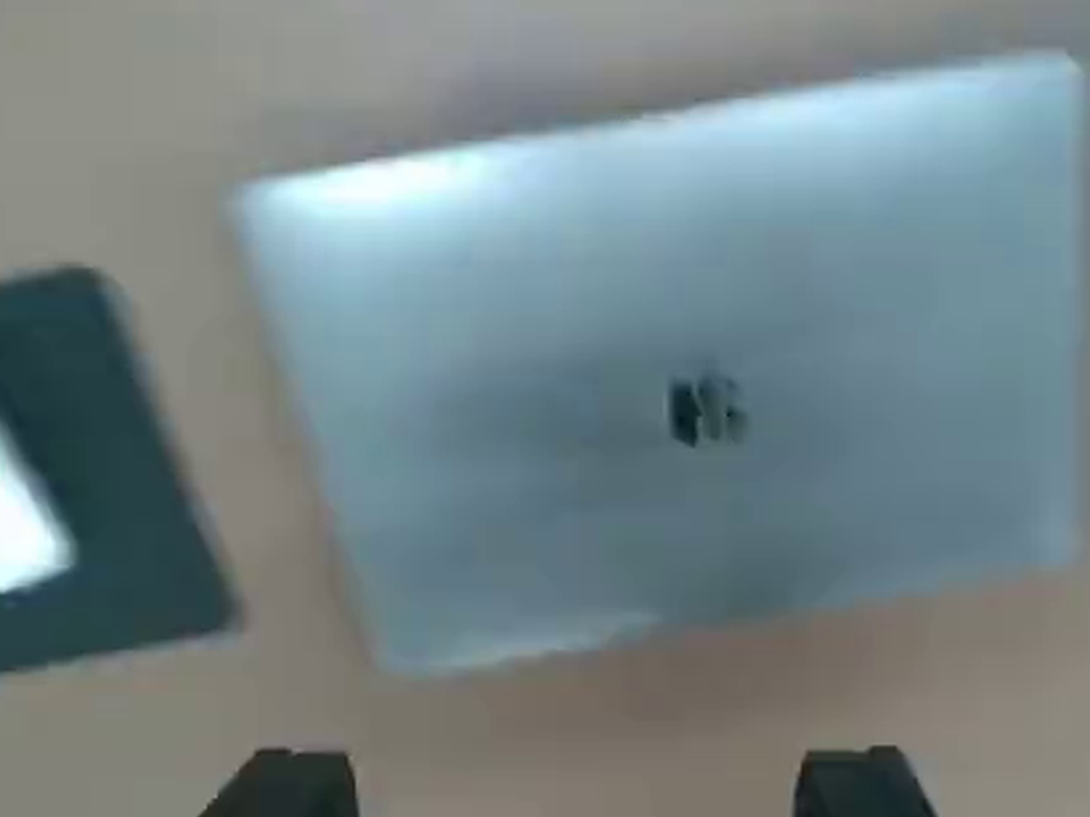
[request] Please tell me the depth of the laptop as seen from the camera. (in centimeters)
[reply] 40.2 centimetres
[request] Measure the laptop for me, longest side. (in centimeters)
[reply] 31.0 centimetres
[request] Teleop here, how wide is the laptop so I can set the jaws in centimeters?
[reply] 21.5 centimetres
